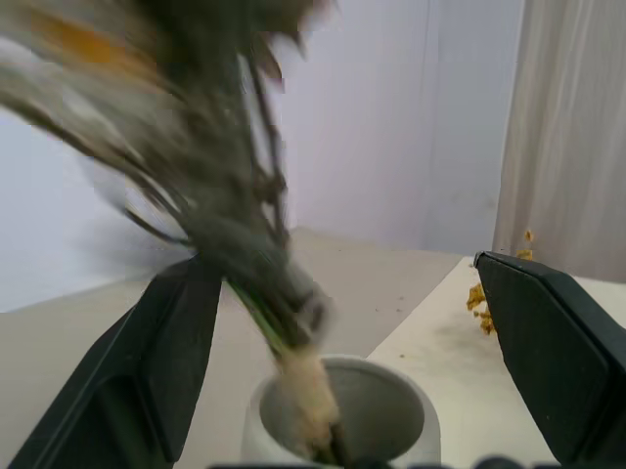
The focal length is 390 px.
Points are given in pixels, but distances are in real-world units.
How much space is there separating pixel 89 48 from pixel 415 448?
0.394 ft

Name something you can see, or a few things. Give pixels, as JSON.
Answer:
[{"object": "stems", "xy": [285, 323]}]

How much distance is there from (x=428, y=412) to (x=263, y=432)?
0.171 feet

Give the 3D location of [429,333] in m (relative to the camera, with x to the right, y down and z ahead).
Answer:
(0.135, 0.112, 0.447)

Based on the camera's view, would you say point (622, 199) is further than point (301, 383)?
Yes

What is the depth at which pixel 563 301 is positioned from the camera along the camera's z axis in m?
0.070

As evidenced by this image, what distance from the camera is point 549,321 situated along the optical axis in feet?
0.239

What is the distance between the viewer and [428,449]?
0.113 m

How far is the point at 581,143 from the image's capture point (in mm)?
1046

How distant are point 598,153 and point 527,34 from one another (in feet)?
1.237

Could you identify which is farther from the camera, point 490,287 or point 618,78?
point 618,78

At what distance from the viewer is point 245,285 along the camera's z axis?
8.6 cm

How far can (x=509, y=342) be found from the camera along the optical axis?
88mm

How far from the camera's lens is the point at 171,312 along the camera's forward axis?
69 millimetres

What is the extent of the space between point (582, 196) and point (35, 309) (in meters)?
1.298

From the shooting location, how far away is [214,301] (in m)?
0.092

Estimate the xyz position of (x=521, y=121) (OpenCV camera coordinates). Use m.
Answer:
(0.603, -0.339, 1.104)
